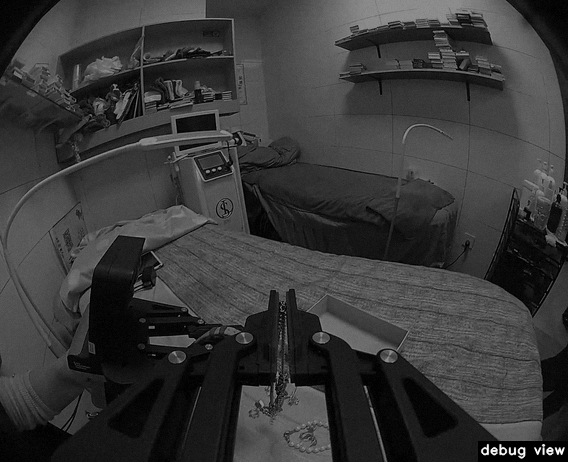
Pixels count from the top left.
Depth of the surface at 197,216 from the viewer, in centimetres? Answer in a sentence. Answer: The estimated depth of the surface at 197,216 from the camera is 101.6 cm.
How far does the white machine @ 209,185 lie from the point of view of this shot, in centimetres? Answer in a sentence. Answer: The white machine @ 209,185 appears at a camera distance of 125.5 cm.
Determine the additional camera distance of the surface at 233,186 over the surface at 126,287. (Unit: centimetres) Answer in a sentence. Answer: The surface at 233,186 is farther from the camera than the surface at 126,287 by 128.7 cm.
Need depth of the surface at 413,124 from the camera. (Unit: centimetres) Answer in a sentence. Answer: The camera's distance to the surface at 413,124 comes out to 113.6 cm.
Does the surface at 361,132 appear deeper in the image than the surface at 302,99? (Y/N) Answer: N
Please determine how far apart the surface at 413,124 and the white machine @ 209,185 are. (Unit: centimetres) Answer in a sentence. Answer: A straight line from the surface at 413,124 to the white machine @ 209,185 would be 141.9 cm long.
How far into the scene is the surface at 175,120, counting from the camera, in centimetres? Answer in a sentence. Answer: The camera sees the surface at 175,120 at a depth of 111.8 cm.
